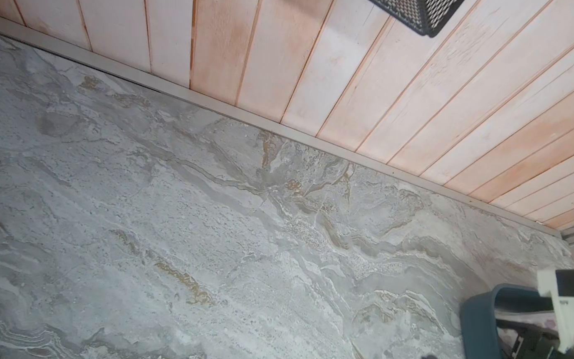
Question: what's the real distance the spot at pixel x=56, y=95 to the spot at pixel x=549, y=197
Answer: I'd say 82.1 centimetres.

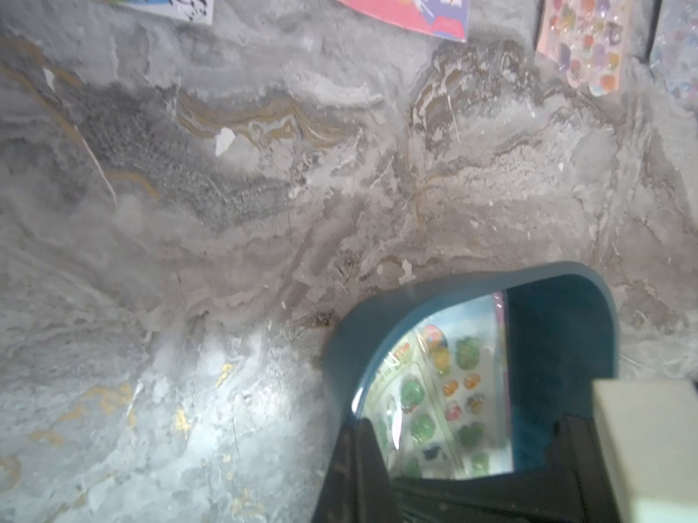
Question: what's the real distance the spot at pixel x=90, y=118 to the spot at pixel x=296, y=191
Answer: I'd say 8.4 centimetres.

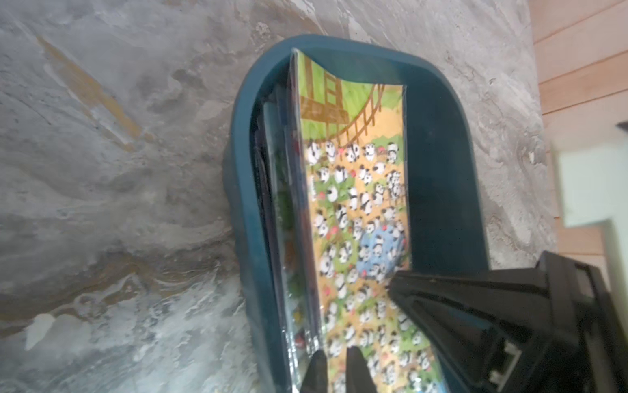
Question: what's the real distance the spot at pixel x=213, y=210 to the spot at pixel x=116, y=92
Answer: I'd say 6.7 centimetres.

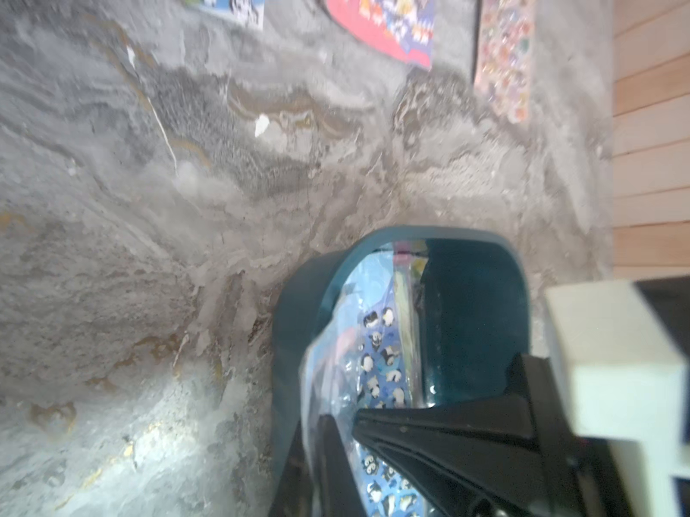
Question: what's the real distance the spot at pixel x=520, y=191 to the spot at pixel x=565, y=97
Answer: I'd say 16.8 centimetres.

